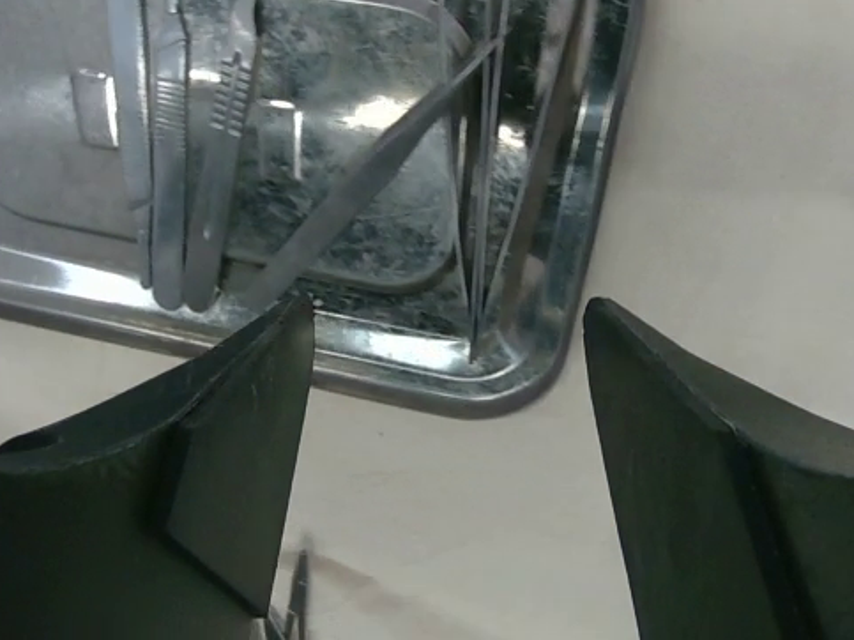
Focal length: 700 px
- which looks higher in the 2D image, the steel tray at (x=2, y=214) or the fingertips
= the steel tray at (x=2, y=214)
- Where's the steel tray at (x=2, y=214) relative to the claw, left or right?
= left
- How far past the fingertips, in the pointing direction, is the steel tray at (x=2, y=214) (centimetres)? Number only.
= 7.4
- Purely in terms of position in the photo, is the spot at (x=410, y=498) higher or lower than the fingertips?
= lower
